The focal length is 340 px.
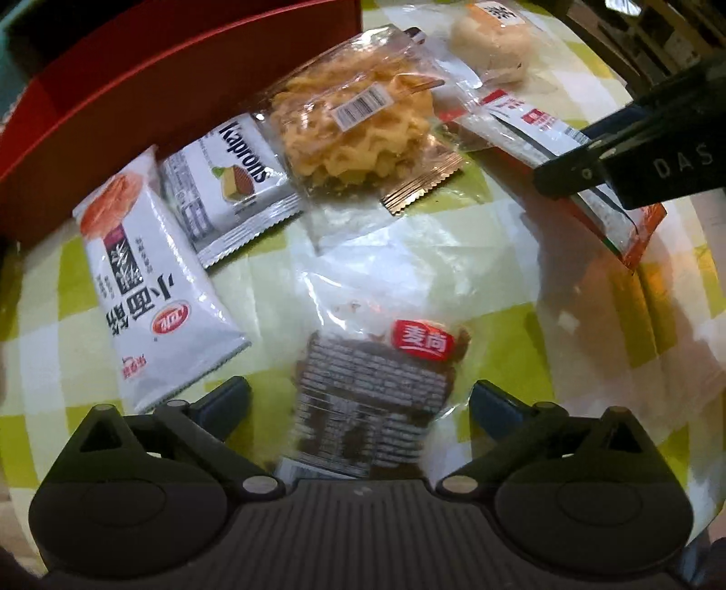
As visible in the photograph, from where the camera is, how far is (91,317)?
0.452 feet

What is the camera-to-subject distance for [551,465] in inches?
2.30

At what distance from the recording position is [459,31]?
15.2 cm

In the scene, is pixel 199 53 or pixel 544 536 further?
pixel 199 53

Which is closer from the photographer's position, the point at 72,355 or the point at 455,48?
the point at 72,355

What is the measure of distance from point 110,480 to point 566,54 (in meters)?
0.344

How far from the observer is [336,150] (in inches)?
5.74

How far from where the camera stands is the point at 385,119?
0.144 metres

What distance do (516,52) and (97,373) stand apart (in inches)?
11.93

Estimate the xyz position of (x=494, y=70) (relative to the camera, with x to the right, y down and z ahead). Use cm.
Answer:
(8.3, -14.6, 16.1)

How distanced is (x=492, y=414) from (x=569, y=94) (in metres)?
0.213

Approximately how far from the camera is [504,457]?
0.068 metres

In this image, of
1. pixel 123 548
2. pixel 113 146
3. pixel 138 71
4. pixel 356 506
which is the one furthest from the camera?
pixel 113 146

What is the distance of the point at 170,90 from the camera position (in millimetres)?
143

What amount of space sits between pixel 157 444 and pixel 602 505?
111 mm

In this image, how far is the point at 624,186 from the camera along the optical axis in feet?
0.269

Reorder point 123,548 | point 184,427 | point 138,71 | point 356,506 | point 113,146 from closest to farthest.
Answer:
point 123,548
point 356,506
point 184,427
point 138,71
point 113,146

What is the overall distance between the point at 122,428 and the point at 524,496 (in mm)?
97

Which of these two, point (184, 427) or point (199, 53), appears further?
point (199, 53)

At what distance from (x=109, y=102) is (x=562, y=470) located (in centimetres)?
24.9

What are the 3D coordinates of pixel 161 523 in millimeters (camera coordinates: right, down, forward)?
(-35, 38, 42)

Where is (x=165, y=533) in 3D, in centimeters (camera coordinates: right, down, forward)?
(-3.3, 3.9, 4.0)

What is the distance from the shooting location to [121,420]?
7.3 cm
